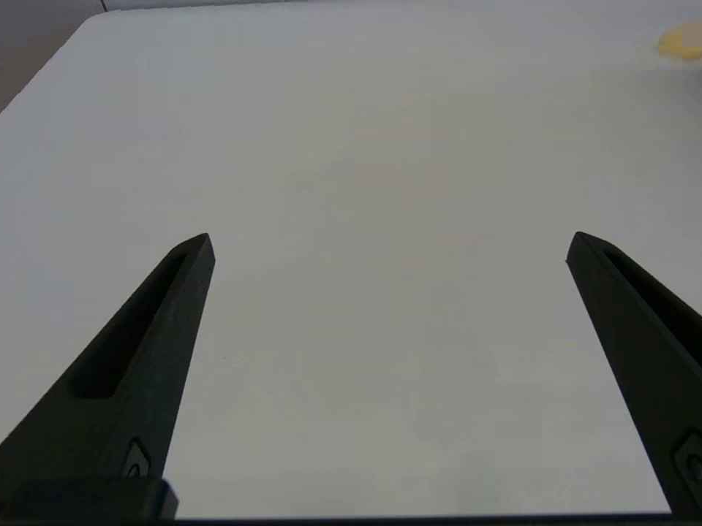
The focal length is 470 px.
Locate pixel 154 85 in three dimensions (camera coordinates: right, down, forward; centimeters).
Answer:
(-17.5, -15.8, 42.4)

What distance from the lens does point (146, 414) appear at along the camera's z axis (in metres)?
0.078

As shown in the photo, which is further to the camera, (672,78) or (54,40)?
(54,40)

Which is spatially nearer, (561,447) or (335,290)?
(561,447)

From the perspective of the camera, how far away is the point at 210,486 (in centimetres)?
18.1

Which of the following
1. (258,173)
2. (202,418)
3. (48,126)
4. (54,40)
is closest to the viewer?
(202,418)

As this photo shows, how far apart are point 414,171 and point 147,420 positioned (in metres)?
0.266

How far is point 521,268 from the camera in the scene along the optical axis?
0.827 feet

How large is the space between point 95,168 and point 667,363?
1.179 ft

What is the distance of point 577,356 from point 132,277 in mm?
232

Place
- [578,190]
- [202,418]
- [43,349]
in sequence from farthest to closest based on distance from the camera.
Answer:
[578,190]
[43,349]
[202,418]

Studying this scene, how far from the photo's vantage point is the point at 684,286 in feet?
0.783

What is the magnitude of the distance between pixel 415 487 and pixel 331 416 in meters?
0.044

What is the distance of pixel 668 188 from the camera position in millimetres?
293

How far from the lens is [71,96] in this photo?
1.368ft

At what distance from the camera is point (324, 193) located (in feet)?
1.001

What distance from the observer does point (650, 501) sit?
0.169m

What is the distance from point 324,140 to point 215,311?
0.164 metres

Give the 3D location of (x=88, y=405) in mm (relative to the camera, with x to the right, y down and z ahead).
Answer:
(-39, 21, 71)

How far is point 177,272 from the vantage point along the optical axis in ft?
0.341

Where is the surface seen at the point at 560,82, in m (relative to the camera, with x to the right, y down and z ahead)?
(0.178, -0.153, 0.397)

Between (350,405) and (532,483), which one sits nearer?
(532,483)

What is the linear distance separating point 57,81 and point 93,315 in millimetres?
309
